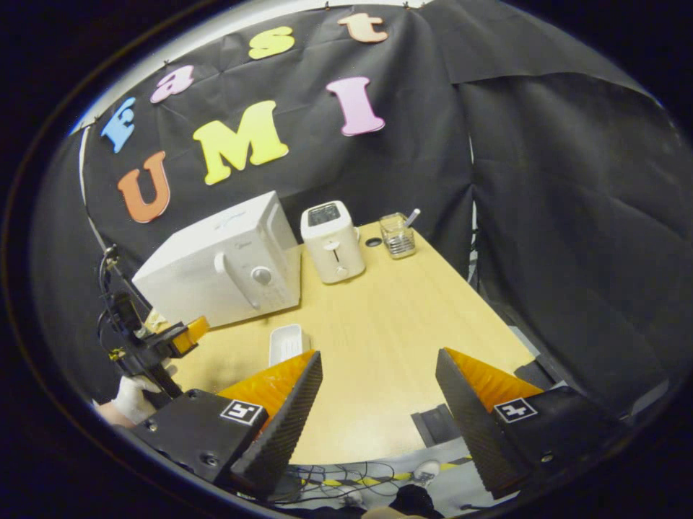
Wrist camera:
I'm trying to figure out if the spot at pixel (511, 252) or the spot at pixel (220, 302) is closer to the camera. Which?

The closer one is the spot at pixel (220, 302).

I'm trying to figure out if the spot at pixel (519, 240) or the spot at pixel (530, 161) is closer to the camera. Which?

The closer one is the spot at pixel (530, 161).

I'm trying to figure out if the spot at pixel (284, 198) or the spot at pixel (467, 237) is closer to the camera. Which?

The closer one is the spot at pixel (284, 198).

